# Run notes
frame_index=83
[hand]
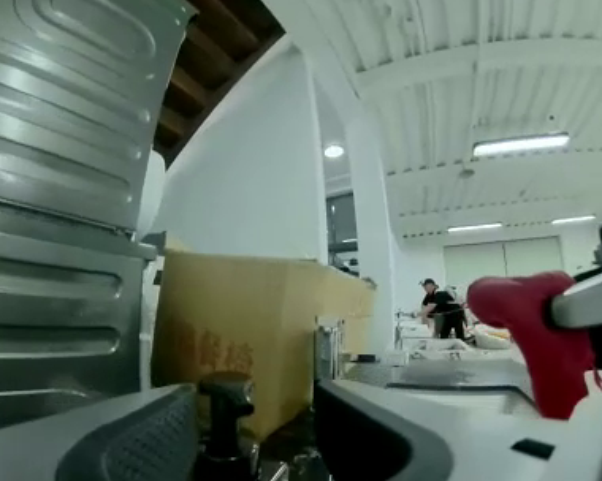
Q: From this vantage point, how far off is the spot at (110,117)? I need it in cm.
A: approx. 34.2 cm
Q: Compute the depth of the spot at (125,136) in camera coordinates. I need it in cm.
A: approx. 37.2 cm
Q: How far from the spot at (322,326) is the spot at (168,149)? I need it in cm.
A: approx. 180.6 cm
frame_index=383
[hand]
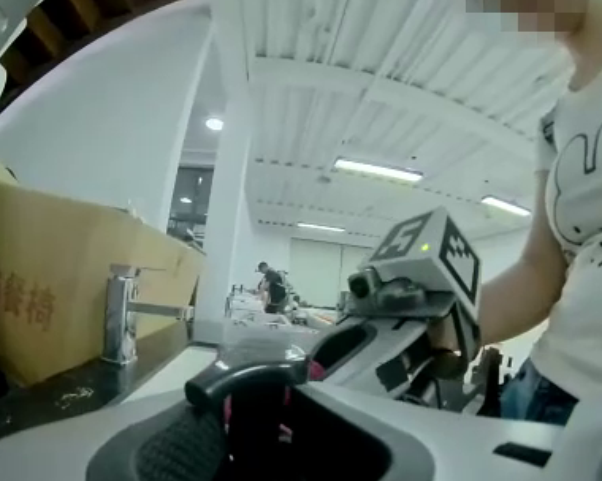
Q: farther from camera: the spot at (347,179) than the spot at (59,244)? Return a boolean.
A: true
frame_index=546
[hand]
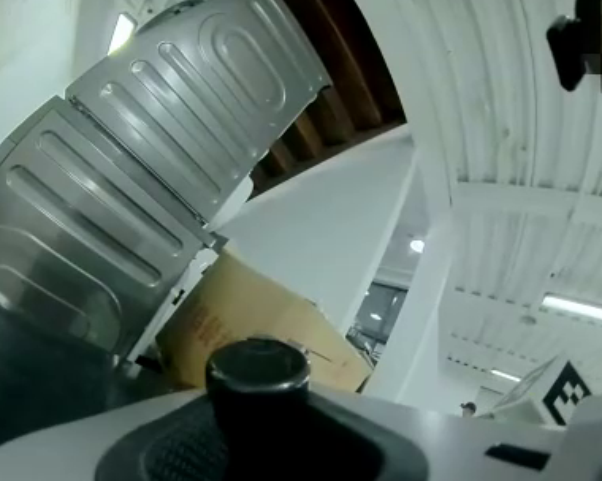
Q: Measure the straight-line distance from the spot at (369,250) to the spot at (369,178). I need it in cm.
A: approx. 64.4 cm
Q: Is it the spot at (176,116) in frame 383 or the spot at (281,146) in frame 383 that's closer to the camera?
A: the spot at (176,116) in frame 383
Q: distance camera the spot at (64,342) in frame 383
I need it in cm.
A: approx. 28.7 cm
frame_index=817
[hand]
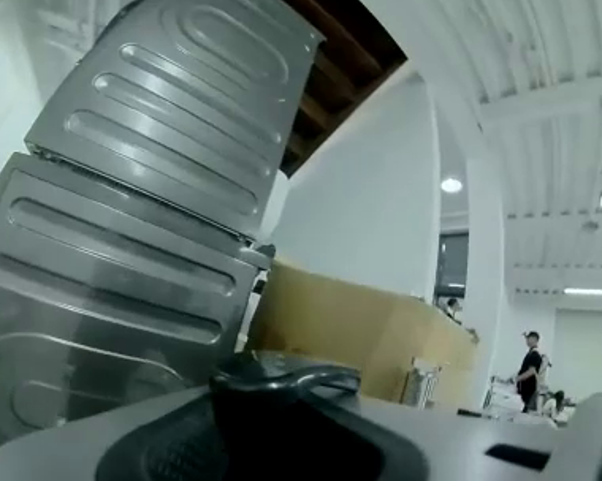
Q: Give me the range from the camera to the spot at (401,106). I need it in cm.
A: approx. 149.7 cm
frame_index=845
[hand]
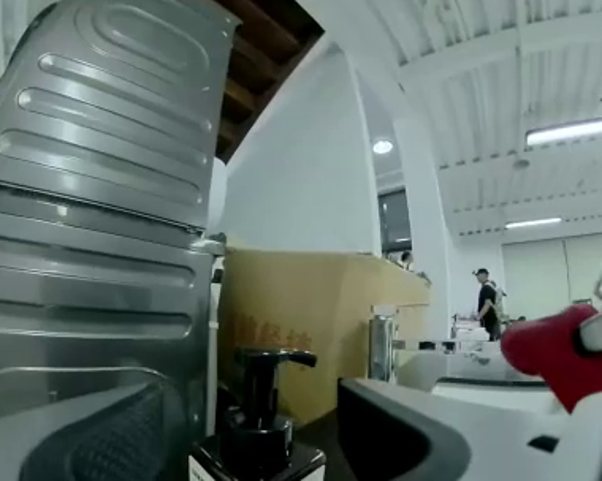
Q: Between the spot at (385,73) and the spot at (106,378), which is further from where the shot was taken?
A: the spot at (385,73)
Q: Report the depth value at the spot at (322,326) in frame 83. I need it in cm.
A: approx. 38.4 cm
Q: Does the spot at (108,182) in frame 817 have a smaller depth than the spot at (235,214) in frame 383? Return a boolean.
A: true
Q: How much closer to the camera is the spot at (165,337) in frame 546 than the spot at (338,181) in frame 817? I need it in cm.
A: 91.2 cm
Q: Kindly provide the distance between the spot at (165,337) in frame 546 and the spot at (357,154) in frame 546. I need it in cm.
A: approx. 185.0 cm
